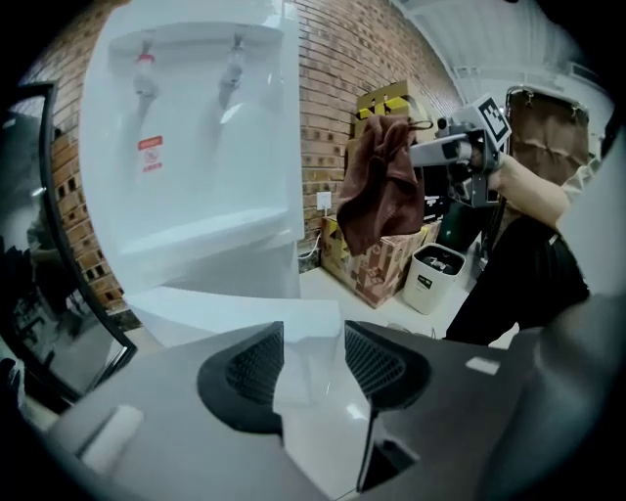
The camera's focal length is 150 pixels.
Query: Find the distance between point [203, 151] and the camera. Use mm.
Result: 144 mm
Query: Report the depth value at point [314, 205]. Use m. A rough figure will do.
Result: 0.71 m
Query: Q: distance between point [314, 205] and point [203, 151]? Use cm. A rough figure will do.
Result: 59 cm
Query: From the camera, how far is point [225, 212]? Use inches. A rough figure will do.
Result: 7 in
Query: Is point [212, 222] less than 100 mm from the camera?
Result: no
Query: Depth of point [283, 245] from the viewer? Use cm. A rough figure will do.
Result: 23 cm
